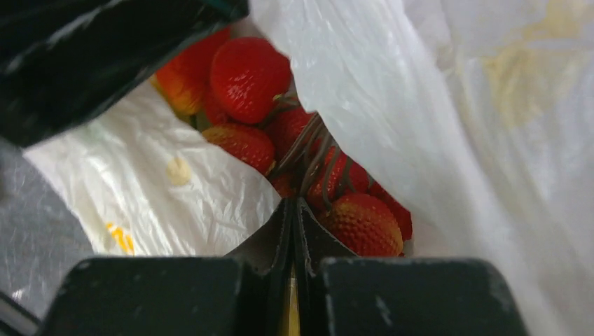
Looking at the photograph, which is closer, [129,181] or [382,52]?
[129,181]

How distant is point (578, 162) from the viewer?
0.170 metres

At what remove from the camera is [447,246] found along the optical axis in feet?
0.618

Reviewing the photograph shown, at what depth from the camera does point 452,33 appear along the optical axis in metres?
0.178

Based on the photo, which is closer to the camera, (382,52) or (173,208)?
(173,208)

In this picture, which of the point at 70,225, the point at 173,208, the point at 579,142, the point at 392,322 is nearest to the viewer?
the point at 392,322

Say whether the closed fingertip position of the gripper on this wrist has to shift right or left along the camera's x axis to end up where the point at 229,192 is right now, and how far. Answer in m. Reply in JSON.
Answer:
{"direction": "left", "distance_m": 0.030}

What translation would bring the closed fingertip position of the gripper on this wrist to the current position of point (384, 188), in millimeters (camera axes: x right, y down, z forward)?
(55, -5, 34)

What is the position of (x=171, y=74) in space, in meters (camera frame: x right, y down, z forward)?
(-0.067, -0.051, 0.163)

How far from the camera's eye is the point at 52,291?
257 mm

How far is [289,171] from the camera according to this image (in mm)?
165

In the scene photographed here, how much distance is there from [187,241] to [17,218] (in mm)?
222

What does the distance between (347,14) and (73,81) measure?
0.153 m

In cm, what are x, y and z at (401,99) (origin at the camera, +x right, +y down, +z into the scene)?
(6.4, -4.2, 18.4)

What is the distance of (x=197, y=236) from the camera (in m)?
0.141

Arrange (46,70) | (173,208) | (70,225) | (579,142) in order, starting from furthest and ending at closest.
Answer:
(70,225), (579,142), (173,208), (46,70)

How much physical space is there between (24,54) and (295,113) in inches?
4.77

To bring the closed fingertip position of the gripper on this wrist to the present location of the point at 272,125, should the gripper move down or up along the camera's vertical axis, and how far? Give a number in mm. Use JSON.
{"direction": "up", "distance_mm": 42}

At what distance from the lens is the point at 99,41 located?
81 mm

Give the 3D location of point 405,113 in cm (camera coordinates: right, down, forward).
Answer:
(6.8, -3.4, 18.5)

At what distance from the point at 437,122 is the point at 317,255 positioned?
14.1 cm

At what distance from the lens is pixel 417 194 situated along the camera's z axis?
18.7 cm

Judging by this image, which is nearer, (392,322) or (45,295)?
(392,322)

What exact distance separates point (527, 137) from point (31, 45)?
0.739 feet

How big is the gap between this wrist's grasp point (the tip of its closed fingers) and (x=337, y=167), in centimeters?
3.4

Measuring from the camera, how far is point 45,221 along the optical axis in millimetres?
252

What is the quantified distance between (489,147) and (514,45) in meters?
0.059
